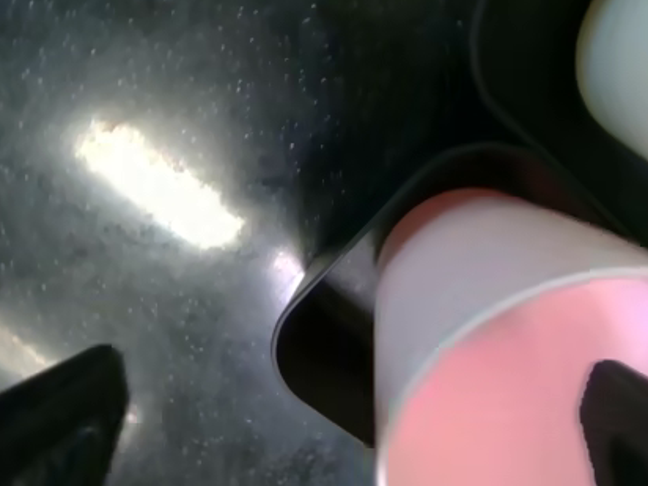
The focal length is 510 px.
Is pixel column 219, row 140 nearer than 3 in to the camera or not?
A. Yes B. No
B

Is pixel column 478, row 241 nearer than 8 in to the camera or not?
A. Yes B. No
A

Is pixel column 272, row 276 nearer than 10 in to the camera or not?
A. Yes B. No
A

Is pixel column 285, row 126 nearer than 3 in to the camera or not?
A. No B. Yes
A

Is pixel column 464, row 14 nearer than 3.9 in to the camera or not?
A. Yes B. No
B

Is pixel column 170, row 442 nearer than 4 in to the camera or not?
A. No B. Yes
A

